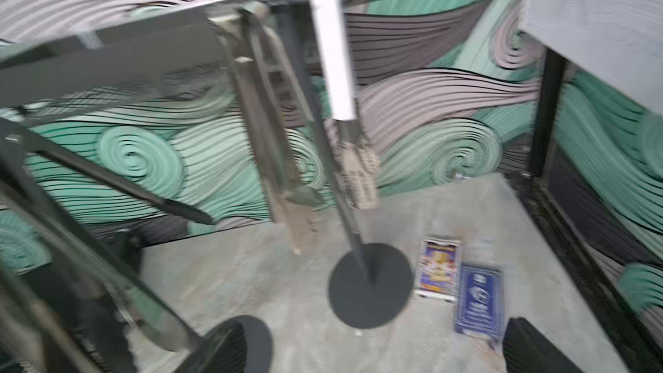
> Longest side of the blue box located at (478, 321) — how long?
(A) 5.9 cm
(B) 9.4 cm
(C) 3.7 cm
(B) 9.4 cm
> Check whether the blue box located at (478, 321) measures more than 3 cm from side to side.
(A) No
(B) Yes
(B) Yes
